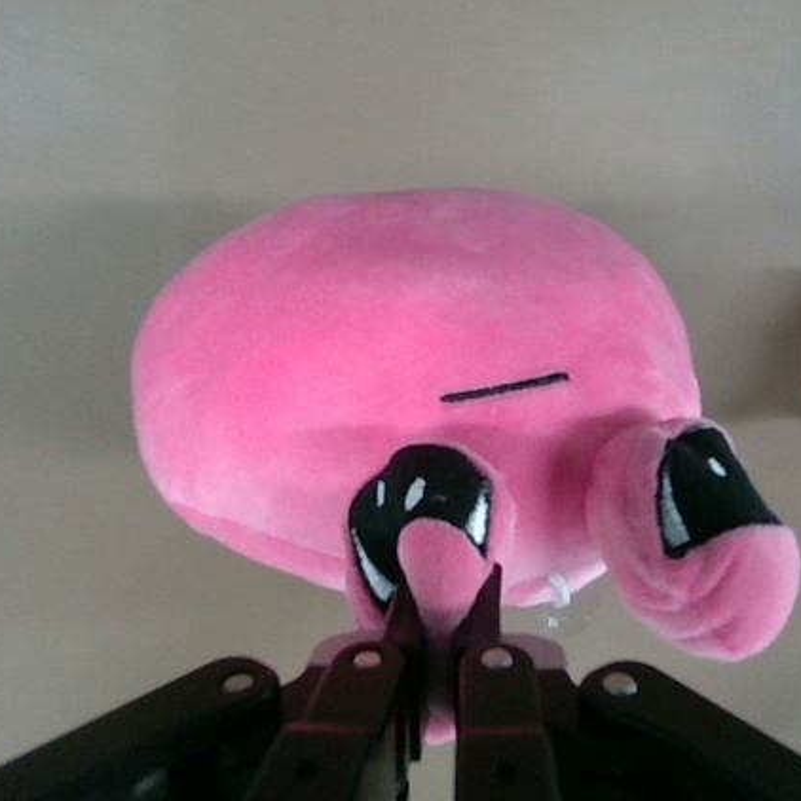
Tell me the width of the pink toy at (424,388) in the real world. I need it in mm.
146 millimetres
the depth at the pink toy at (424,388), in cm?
18.7 centimetres
